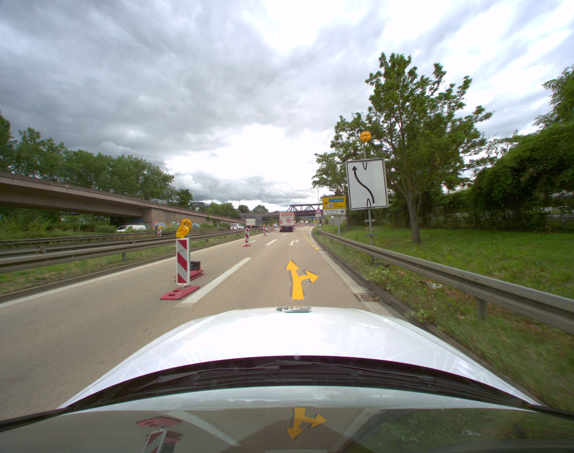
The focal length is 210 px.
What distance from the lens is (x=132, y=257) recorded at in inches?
366

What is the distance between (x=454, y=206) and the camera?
577 inches

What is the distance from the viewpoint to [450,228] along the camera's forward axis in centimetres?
1450

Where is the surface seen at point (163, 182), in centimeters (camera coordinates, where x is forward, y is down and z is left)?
(6650, -1314, 3933)

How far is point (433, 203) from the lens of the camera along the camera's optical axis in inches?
666

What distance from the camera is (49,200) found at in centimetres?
2790

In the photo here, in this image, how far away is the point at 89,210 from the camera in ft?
107

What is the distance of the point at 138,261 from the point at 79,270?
6.17ft

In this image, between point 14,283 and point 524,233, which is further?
point 524,233

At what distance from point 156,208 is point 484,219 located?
4918 centimetres

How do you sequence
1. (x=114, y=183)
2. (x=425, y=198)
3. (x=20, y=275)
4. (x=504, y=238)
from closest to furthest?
(x=20, y=275)
(x=504, y=238)
(x=425, y=198)
(x=114, y=183)

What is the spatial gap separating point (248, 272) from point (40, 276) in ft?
18.9

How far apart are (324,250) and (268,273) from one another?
20.7 ft

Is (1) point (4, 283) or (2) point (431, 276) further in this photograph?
(1) point (4, 283)

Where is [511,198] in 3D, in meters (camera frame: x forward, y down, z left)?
(10.58, -1.29, -10.88)

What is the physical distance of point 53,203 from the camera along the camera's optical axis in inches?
1113

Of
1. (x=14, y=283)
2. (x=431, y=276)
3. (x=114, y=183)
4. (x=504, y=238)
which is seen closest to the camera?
(x=431, y=276)

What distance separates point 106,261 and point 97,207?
1354 inches

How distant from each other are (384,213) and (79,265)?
26.6 metres

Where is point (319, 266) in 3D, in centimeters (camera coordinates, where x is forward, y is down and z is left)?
(795, 150, -105)

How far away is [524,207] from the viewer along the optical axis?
10197 millimetres

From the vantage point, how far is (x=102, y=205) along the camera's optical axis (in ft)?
113
